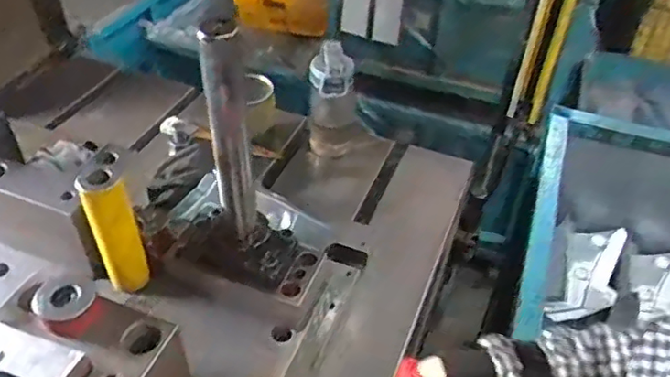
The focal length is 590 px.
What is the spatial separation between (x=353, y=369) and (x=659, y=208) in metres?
0.871

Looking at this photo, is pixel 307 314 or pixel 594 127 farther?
pixel 594 127

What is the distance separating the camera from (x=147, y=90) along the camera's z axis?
1123 mm

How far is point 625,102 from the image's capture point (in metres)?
2.660

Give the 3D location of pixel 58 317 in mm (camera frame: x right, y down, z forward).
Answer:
(-206, 96, 439)

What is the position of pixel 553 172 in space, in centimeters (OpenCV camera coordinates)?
(39.1, -2.9, 105.6)

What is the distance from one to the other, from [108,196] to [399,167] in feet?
1.639

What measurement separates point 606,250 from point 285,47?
4.899ft

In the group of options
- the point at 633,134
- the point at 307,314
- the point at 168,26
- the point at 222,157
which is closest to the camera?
the point at 222,157

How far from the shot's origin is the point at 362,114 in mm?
1983

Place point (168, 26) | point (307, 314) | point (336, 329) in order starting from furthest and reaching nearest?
point (168, 26), point (336, 329), point (307, 314)

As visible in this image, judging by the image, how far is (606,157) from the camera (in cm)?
117.1

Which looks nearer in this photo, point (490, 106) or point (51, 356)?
point (51, 356)

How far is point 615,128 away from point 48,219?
3.337ft

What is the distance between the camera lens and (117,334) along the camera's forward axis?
451mm

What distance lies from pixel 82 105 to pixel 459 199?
700 mm

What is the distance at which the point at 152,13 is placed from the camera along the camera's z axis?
2438mm

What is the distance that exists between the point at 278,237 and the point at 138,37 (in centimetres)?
190.4

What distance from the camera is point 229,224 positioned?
0.537m

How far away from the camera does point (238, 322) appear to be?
0.588 metres

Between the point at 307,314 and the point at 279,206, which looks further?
the point at 279,206

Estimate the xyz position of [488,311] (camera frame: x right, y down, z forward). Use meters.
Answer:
(0.413, 0.332, 1.587)

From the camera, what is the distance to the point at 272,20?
2.254m
